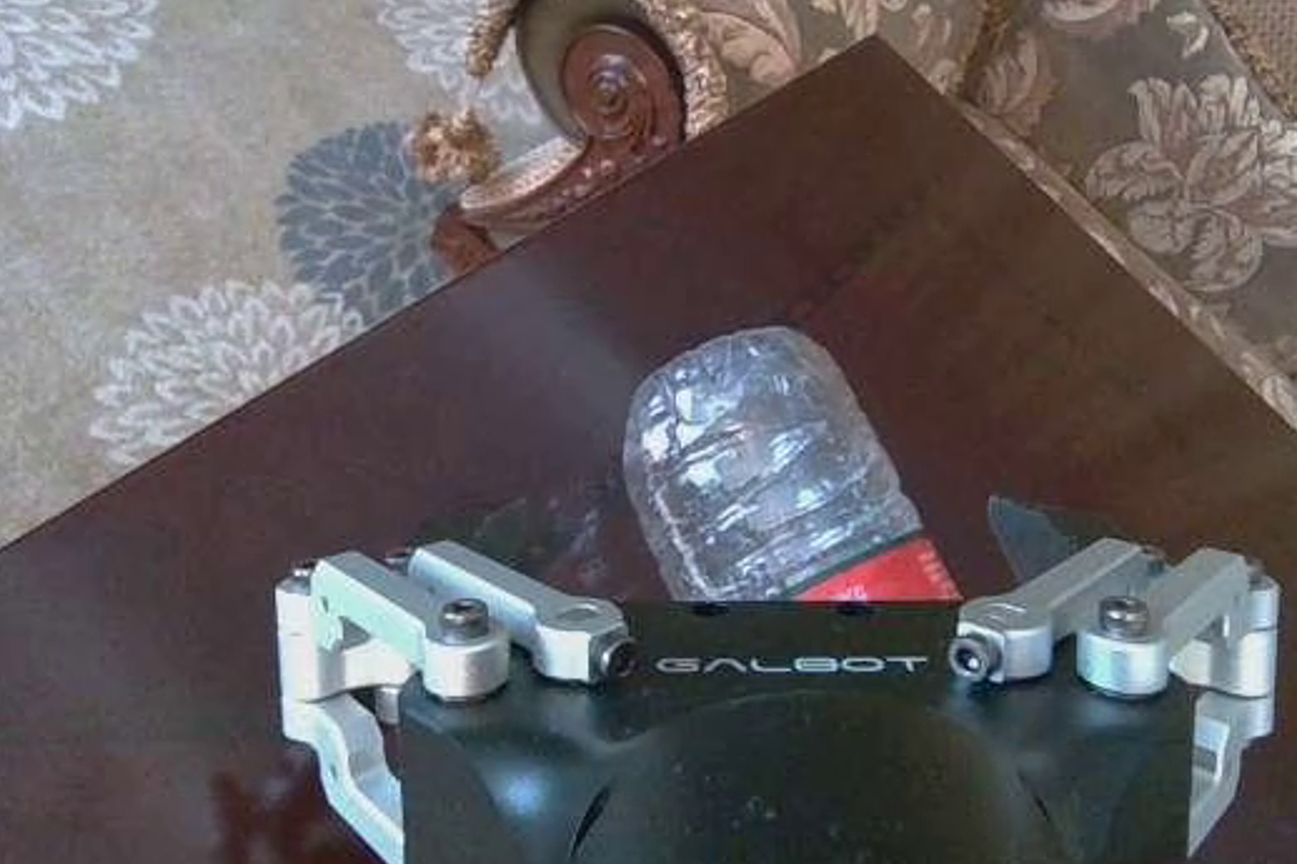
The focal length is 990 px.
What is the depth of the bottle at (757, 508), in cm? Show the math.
Physical size ≈ 6.0 cm
Edge pixels: (660, 560), (880, 445)
Size in pixels = √((880 − 660)² + (560 − 445)²) = 248 px
Distance = focal length × physical size / size in pixels = 990 × 6.0 / 248 = 24.0 cm
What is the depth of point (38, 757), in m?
0.184
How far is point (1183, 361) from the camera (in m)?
0.438
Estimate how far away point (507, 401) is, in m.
0.276
